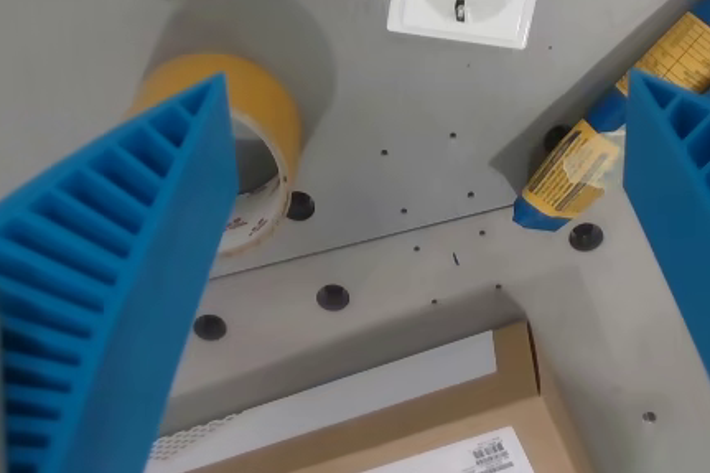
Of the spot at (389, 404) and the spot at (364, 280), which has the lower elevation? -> the spot at (364, 280)
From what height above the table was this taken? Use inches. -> 17 in
